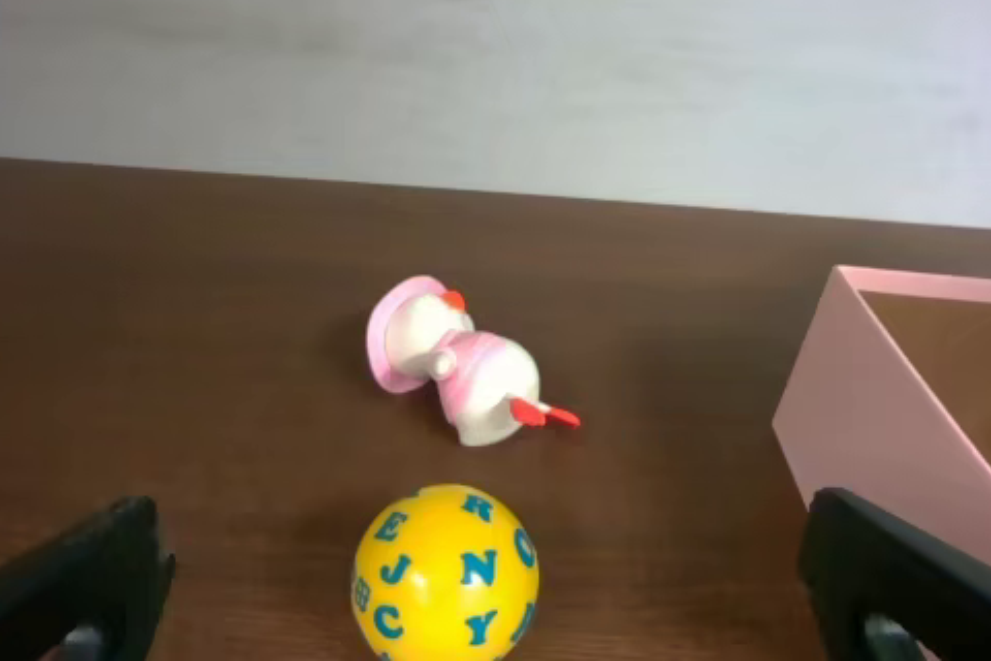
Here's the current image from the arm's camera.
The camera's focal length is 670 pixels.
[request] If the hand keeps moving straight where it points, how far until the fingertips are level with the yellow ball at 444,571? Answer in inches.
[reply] Estimated 3.5 inches.
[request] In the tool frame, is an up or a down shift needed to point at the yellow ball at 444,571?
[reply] Shift down.
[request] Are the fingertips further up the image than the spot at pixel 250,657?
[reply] Yes.
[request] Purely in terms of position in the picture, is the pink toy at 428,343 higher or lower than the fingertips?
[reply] The pink toy at 428,343 is higher in the picture.
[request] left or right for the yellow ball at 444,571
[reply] Left!
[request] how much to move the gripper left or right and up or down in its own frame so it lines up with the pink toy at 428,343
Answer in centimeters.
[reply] Go 3.3 centimeters to the left and 10.6 centimeters down.
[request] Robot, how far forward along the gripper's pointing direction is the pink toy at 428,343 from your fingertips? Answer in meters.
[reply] About 0.231 meters.
